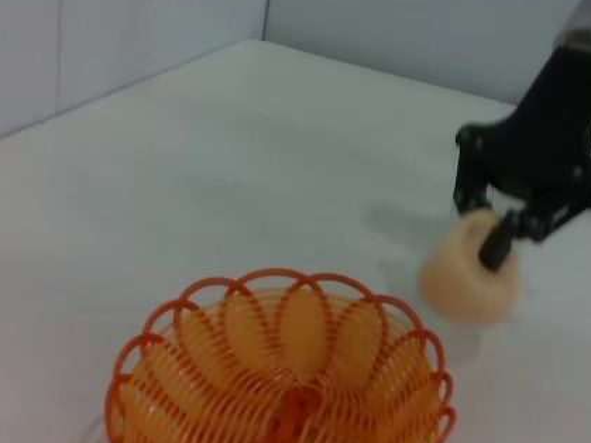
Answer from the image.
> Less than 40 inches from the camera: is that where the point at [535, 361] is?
Yes
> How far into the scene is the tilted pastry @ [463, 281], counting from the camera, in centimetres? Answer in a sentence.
The tilted pastry @ [463, 281] lies at roughly 46.7 centimetres from the camera.
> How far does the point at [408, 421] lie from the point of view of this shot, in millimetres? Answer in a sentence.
From the lens, the point at [408, 421] is about 398 millimetres away.
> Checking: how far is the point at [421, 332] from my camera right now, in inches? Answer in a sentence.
From the lens, the point at [421, 332] is about 17.3 inches away.
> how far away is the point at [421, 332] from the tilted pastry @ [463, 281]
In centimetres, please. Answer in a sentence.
The Euclidean distance from the tilted pastry @ [463, 281] to the point at [421, 332] measures 4.6 centimetres.
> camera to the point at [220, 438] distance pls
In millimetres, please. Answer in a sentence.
In camera coordinates, the point at [220, 438] has a depth of 383 millimetres.
